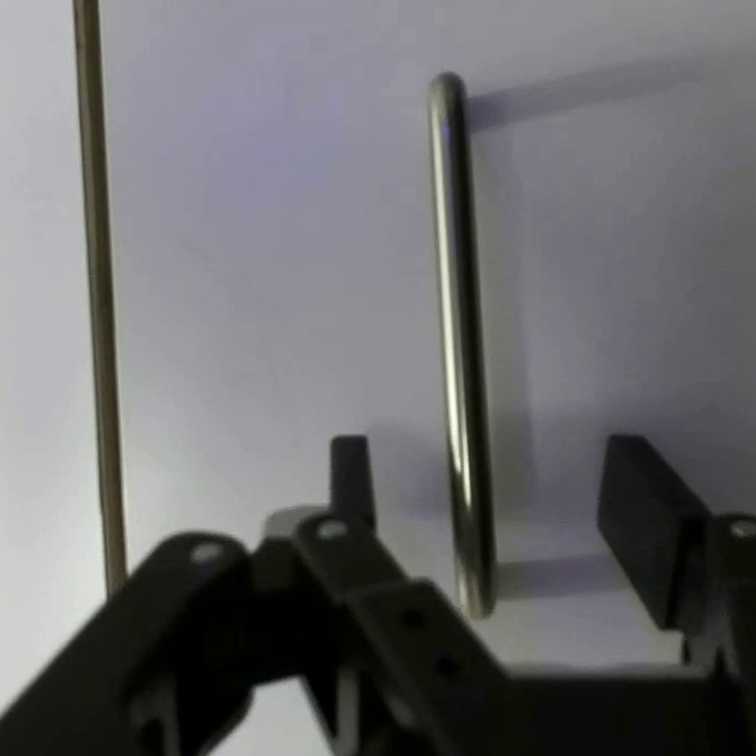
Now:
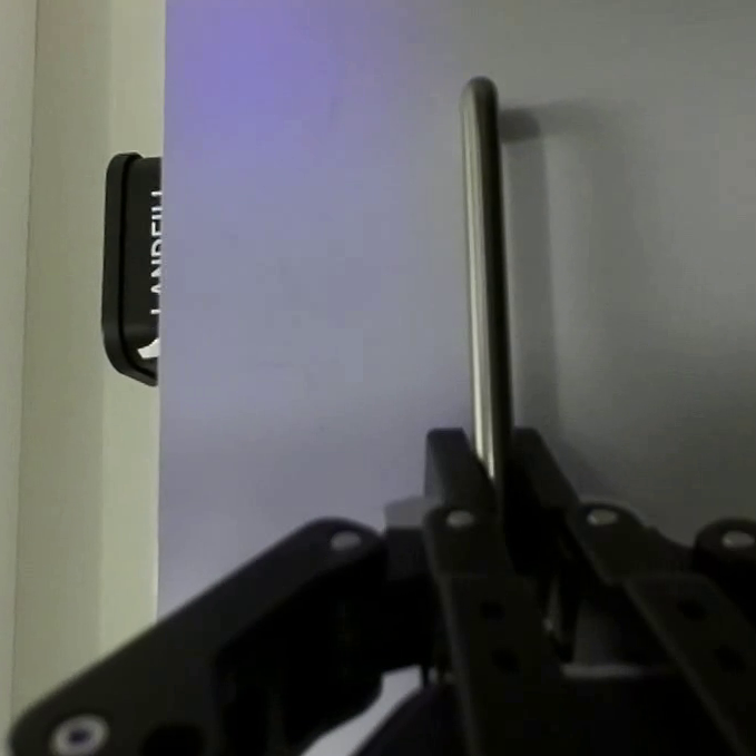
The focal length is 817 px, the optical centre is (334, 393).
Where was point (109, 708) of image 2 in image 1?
on the gripper
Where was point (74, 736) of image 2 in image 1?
on the gripper
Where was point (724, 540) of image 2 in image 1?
on the gripper
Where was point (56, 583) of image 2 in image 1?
out of view
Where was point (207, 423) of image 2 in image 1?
out of view
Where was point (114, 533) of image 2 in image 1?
out of view
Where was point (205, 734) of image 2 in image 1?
on the gripper
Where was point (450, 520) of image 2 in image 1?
on the gripper
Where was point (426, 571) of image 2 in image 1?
on the gripper
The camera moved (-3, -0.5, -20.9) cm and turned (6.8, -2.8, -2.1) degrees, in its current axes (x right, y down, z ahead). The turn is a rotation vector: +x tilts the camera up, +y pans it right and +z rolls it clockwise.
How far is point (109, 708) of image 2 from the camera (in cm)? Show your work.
Same point in image 1: it moves with the camera, so can't triangulate
Estimated depth ~ 8.7 cm
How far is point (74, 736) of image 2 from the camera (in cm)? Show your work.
Same point in image 1: it moves with the camera, so can't triangulate
Estimated depth ~ 8.4 cm
